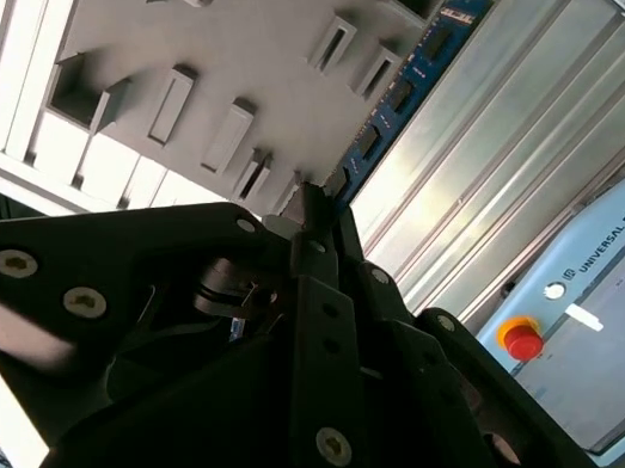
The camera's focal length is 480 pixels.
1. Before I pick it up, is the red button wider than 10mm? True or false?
True.
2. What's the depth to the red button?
385mm.
